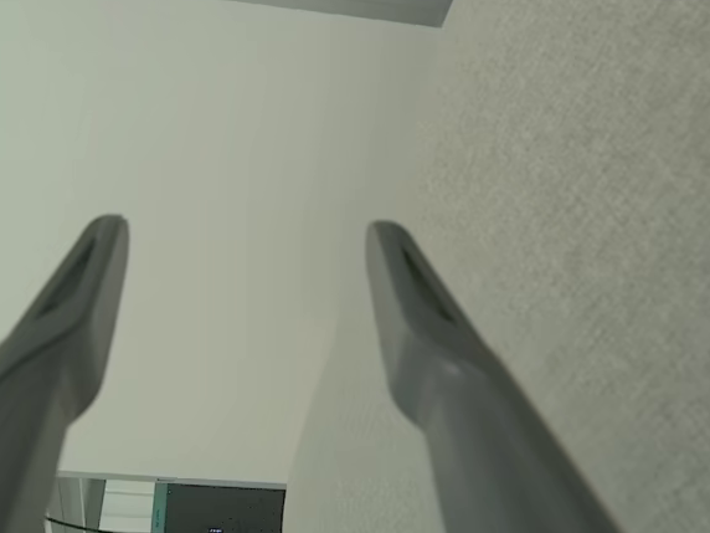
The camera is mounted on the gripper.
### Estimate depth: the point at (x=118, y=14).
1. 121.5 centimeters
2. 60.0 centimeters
2

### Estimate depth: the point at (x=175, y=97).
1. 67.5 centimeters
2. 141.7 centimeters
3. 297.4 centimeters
1

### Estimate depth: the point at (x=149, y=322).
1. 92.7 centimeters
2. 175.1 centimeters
1

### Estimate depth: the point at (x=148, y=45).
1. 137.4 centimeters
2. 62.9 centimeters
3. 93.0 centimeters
2

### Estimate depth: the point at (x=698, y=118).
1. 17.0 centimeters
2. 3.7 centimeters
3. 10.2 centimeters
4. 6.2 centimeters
1

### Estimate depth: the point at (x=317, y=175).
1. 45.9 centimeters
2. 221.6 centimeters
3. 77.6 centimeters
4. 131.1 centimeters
3

